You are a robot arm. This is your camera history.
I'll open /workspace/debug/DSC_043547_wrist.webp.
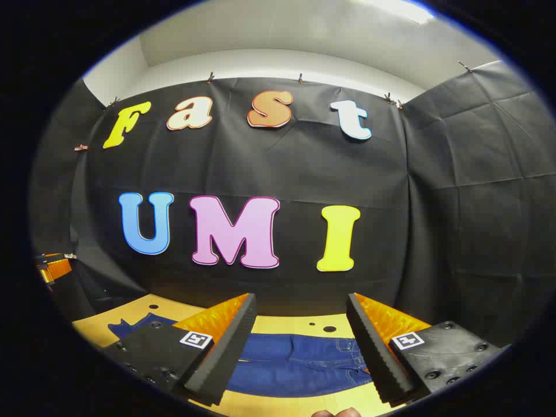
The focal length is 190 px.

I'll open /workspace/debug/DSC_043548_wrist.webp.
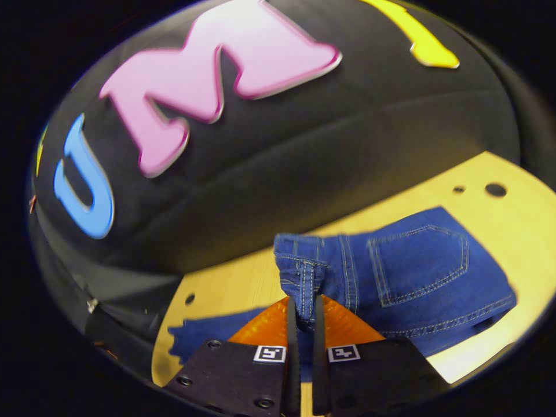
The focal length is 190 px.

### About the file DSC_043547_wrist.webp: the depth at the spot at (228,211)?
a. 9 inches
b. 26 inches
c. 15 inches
b

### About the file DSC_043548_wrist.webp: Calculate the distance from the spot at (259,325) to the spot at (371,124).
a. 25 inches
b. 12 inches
b

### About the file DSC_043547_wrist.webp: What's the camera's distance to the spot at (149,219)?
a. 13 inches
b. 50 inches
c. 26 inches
c

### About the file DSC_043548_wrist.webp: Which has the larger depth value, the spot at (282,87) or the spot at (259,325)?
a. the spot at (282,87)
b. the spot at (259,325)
a

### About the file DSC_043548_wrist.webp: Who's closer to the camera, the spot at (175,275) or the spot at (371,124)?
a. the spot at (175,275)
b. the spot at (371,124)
b

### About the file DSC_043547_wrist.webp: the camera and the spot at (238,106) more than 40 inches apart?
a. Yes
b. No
b

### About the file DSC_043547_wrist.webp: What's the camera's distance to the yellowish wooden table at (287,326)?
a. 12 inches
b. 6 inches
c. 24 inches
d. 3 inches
c

